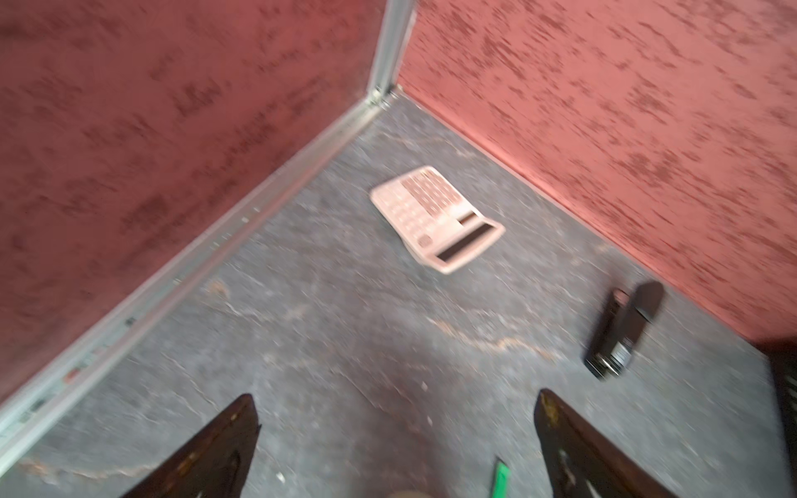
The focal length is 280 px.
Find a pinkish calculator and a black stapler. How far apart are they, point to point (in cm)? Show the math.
Pinkish calculator: at (434, 218), depth: about 35.9 cm
Black stapler: at (621, 333), depth: about 34.8 cm
Offset across the image: about 26.7 cm
Depth offset = 35.9 - 34.8 = 1.1 cm
Total distance = sqrt(offset across the image^2 + depth offset^2) = sqrt(26.7^2 + 1.1^2) = 26.7 cm
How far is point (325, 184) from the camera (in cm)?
36.0
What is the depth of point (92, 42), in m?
0.15
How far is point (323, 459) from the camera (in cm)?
23.8
